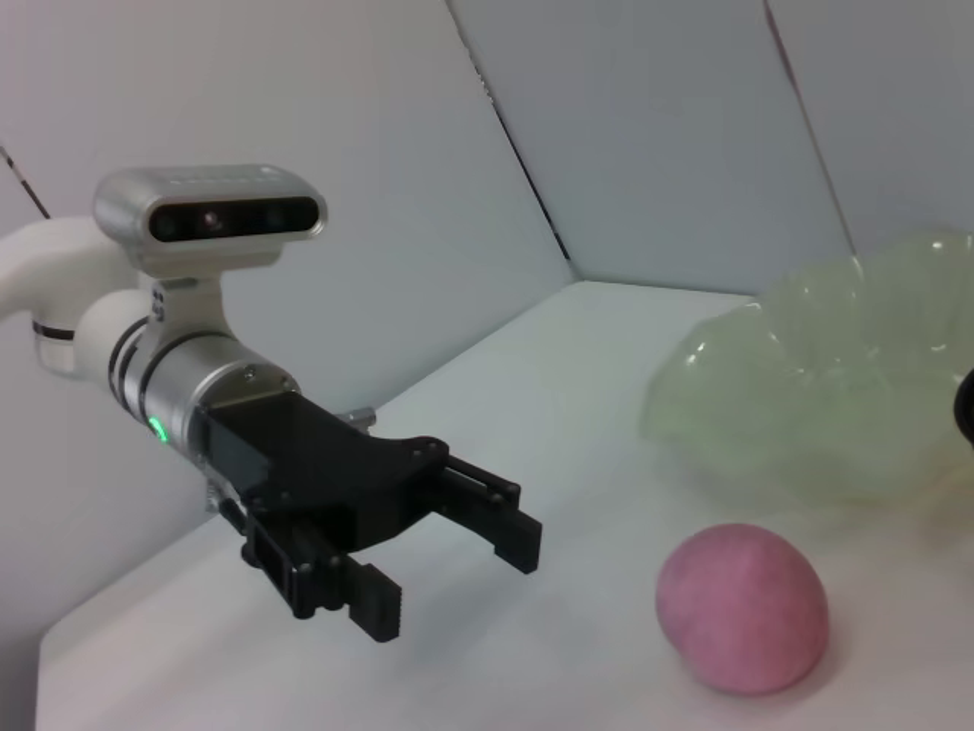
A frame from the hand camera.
> In this image, is the pink peach narrower than 100 mm?
A) No B) Yes
B) Yes
> camera to the pink peach distance pls
A) 357 mm B) 242 mm
A) 357 mm
> How far do you reckon the pink peach at x=743, y=605 is from the pale green fruit plate at x=824, y=395?
A) 665 mm B) 126 mm C) 219 mm D) 382 mm
C) 219 mm
> From where this photo was taken, how far away is the pale green fruit plate?
A) 3418 mm B) 998 mm C) 539 mm D) 1847 mm
C) 539 mm
